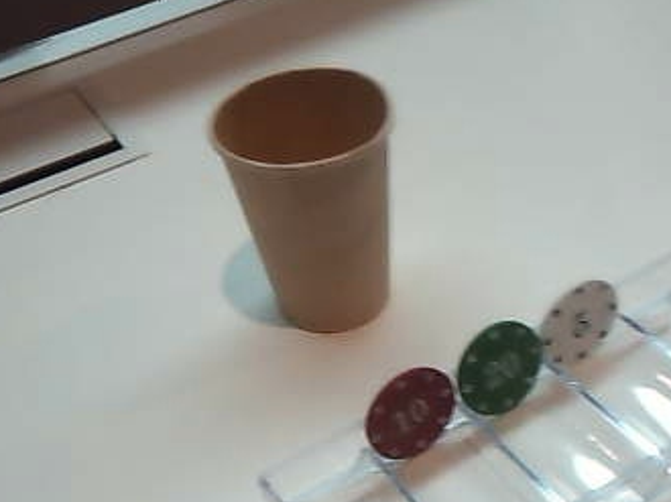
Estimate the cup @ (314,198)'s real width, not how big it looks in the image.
59 mm
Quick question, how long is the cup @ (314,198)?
109 mm
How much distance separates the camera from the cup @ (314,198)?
344 mm
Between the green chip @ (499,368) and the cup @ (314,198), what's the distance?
94 mm
